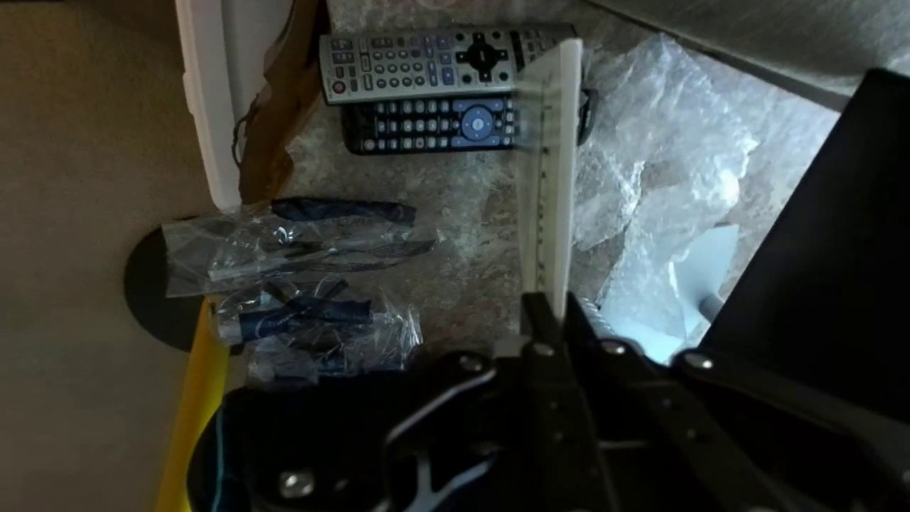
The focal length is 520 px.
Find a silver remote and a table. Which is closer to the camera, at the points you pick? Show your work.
Silver remote: pixel (398, 67), depth ≈ 35.7 cm
Table: pixel (469, 276), depth ≈ 52.6 cm
Compare the depths: 35.7 < 52.6
Closer: silver remote
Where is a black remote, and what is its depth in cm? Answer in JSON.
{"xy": [426, 129], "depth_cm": 38.3}
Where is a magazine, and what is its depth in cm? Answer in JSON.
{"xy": [558, 171], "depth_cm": 15.6}
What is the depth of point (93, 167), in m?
0.880
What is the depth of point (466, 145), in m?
0.399
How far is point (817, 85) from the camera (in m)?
0.462
